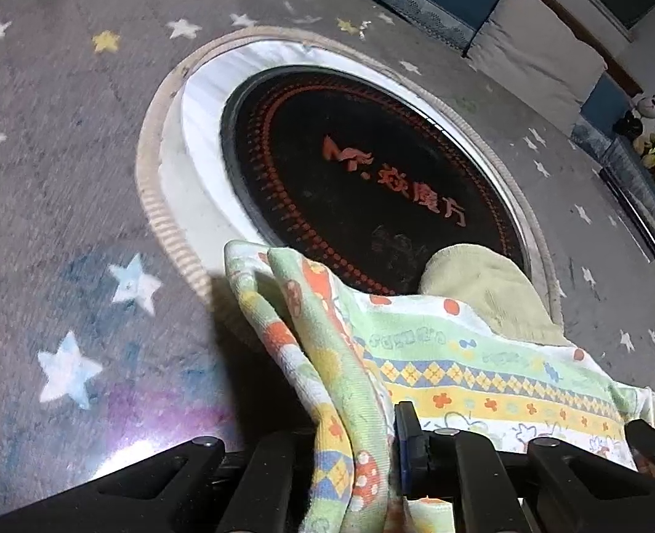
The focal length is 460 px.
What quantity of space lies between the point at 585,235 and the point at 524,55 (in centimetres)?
148.1

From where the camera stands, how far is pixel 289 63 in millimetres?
310

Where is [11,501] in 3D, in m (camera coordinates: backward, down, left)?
(-0.097, 0.065, 0.095)

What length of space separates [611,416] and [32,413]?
0.281 m

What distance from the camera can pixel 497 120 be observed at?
45.6cm

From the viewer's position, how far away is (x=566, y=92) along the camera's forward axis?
5.362ft

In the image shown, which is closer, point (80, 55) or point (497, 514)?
point (497, 514)

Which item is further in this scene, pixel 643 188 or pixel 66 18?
pixel 643 188

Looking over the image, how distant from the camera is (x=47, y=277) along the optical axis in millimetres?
142

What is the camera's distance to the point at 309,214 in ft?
0.764

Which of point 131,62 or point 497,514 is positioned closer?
point 497,514

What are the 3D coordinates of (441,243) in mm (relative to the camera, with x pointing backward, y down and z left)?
(-279, -15, -71)

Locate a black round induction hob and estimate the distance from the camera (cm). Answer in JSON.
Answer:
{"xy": [372, 164], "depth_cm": 28.9}

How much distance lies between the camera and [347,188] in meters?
0.262

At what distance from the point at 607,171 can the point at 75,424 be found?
2.351ft

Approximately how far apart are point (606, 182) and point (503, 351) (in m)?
0.550

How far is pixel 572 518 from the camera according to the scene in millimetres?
57

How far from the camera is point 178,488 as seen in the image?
2.85 inches

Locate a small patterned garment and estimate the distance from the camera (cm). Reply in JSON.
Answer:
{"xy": [471, 368], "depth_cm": 18.3}
